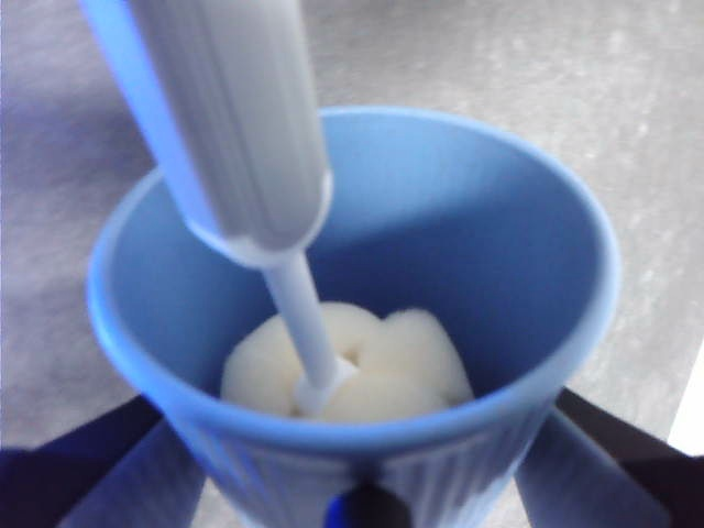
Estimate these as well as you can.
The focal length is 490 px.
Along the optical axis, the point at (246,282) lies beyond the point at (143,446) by 3.7 centimetres.
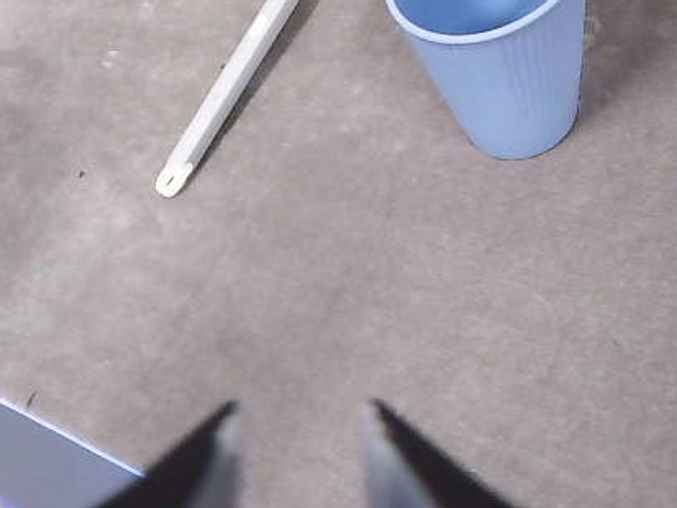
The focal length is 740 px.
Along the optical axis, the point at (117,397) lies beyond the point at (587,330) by 7.5 centimetres.
